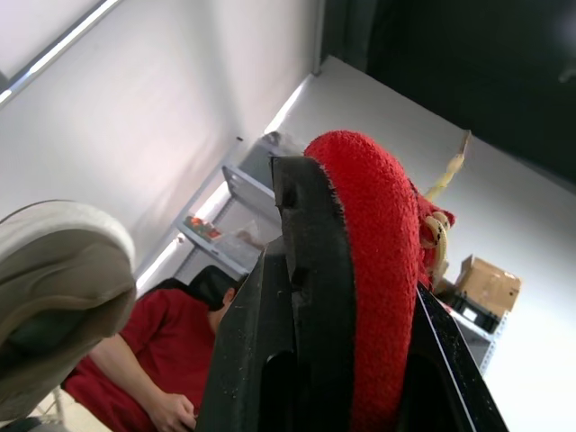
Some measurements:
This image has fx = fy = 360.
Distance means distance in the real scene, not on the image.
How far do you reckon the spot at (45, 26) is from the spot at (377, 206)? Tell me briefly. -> They're about 117.6 cm apart.
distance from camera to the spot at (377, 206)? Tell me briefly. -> Looks like 6.1 cm.
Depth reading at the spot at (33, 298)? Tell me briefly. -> 16.6 cm, roughly.
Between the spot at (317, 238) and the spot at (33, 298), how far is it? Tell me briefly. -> I'd say 16.8 cm.
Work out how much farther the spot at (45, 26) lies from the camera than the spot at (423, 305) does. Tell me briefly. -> Just about 83.8 cm.
